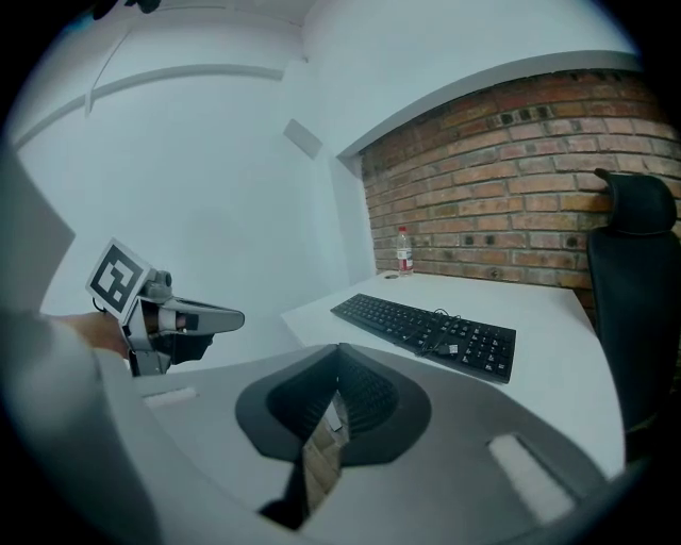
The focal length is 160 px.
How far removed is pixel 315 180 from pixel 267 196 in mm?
294

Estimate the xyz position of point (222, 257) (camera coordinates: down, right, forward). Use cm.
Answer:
(-4.9, -53.5, 64.5)

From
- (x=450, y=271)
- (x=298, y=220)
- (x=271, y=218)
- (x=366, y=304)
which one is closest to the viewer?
(x=366, y=304)

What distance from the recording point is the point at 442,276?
2.022ft

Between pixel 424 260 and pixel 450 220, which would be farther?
pixel 424 260

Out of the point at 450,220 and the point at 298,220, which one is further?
the point at 298,220

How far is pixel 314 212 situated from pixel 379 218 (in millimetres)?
361

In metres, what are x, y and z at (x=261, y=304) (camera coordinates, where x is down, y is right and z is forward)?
(0.187, -0.393, 0.752)

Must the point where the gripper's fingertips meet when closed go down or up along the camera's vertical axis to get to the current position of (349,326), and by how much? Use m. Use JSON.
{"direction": "down", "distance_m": 0.099}

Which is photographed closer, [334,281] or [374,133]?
[374,133]

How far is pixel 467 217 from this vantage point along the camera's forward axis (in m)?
0.486

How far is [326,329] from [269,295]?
0.484 meters

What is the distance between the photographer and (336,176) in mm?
782

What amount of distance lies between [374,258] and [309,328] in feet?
2.051

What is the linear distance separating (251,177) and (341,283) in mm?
733

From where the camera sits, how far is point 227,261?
25.83 inches

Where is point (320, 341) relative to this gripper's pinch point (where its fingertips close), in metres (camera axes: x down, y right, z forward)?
(0.120, -0.037, 0.252)

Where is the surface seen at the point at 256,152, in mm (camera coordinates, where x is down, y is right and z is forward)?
(-594, -425, 673)

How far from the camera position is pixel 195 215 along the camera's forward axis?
56.0 cm

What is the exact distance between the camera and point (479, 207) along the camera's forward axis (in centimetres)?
44.1

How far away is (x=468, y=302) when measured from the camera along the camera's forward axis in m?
0.376

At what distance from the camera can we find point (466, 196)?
1.533 ft

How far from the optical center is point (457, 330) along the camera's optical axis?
255 millimetres

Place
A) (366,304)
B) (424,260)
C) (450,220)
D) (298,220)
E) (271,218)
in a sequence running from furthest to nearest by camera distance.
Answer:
(298,220) → (271,218) → (424,260) → (450,220) → (366,304)

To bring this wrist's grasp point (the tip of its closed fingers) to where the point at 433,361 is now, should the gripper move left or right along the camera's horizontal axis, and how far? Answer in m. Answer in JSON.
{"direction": "right", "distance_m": 0.166}

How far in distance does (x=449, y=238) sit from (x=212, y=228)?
40.05 inches

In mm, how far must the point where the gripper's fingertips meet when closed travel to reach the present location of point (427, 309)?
391
